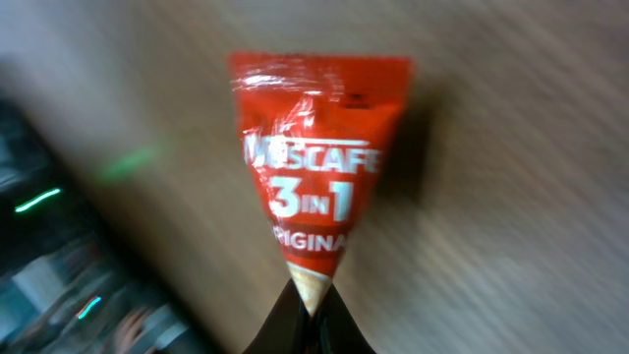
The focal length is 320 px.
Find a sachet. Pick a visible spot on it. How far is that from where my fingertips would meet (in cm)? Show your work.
Where the fingertips would meet: at (310, 292), depth ~ 9.5 cm
Sachet: at (319, 168), depth ~ 6.5 cm
Ahead = object depth - fingertip depth = 6.5 - 9.5 = -3.0 cm
Right of the fingertips ~ 0.2 cm
Down from the fingertips ~ -3.6 cm
Straight-line distance = sqrt(ahead**2 + right**2 + down**2) = sqrt((-3.0)**2 + 0.2**2 + (-3.6)**2) = 4.7 cm
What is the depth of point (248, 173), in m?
0.143
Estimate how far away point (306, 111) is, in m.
0.064
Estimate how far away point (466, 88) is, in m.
0.073
